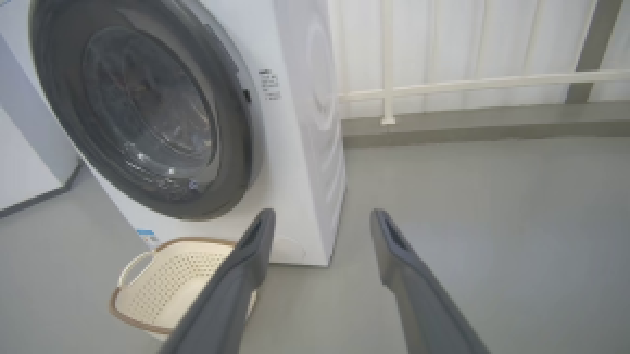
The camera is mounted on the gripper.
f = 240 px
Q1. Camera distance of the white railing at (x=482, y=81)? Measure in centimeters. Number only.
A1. 99.2

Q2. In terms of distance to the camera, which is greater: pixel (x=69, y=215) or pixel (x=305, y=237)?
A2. pixel (x=69, y=215)

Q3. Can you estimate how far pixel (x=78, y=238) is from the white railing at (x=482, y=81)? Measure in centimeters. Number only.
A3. 174.9

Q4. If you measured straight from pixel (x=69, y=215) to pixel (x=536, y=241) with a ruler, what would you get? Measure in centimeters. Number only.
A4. 178.8

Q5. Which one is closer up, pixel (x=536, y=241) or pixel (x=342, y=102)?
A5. pixel (x=536, y=241)

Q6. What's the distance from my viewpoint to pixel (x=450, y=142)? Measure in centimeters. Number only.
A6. 107.3

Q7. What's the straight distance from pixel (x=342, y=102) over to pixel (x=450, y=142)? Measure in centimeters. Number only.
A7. 52.0

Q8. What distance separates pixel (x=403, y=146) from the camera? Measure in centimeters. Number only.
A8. 112.1

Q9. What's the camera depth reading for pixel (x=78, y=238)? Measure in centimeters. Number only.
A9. 92.9

